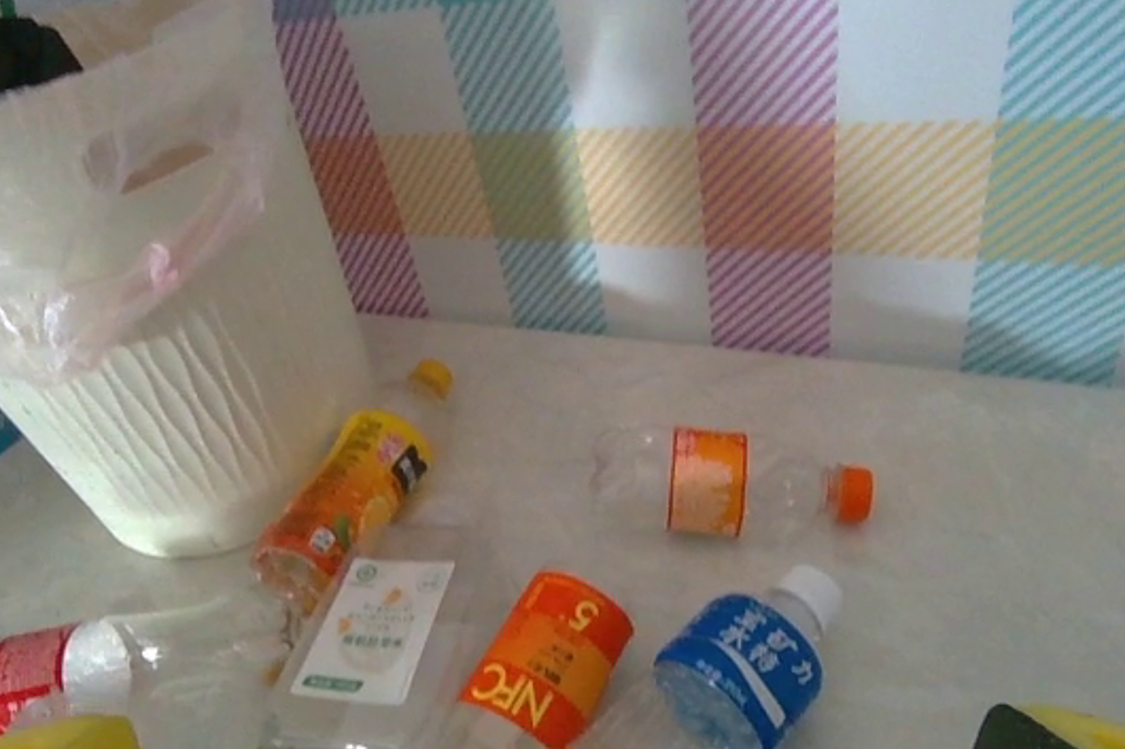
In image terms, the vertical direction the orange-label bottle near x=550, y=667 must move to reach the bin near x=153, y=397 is up.
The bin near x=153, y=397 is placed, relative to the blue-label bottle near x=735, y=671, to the left in this shot.
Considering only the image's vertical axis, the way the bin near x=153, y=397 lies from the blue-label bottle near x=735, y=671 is up.
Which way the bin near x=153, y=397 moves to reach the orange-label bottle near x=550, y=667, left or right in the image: right.
